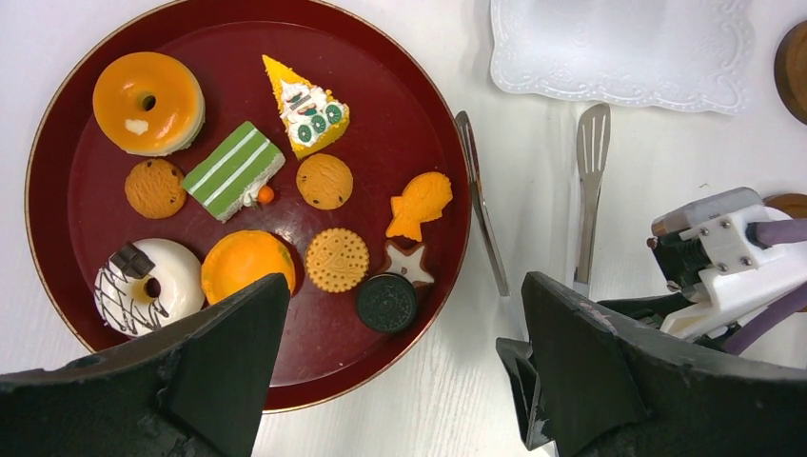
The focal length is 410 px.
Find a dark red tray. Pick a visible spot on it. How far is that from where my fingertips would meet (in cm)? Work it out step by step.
Where the fingertips would meet: pixel (404, 281), depth ≈ 14.9 cm
Dark red tray: pixel (399, 143), depth ≈ 32.6 cm
Ahead = object depth - fingertip depth = 32.6 - 14.9 = 17.7 cm
Right of the fingertips ≈ -0.7 cm
Down from the fingertips ≈ -8.7 cm
Straight-line distance = √(ahead² + right² + down²) = √(17.7² + (-0.7)² + (-8.7)²) = 19.7 cm
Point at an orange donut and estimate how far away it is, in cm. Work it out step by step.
Location: (147, 94)
Edges: (148, 52), (148, 155)
Apparent size = 155 - 52 = 103 px
Real size ≈ 6.9 cm
Depth = focal length · real size / apparent size = 410 · 6.9 / 103 = 27.5 cm
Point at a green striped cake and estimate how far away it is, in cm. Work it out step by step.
Location: (245, 161)
Edges: (202, 204), (269, 141)
Apparent size = √((269 - 202)² + (204 - 141)²) = 92 px
Real size ≈ 6.2 cm
Depth = focal length · real size / apparent size = 410 · 6.2 / 92 = 27.6 cm
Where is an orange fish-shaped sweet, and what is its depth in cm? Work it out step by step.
Location: (422, 202)
Edges: (393, 236), (442, 173)
Apparent size = √((442 - 393)² + (236 - 173)²) = 80 px
Real size ≈ 6.1 cm
Depth = focal length · real size / apparent size = 410 · 6.1 / 80 = 31.3 cm
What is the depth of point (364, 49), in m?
0.323
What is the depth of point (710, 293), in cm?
15.9
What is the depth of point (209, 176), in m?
0.277
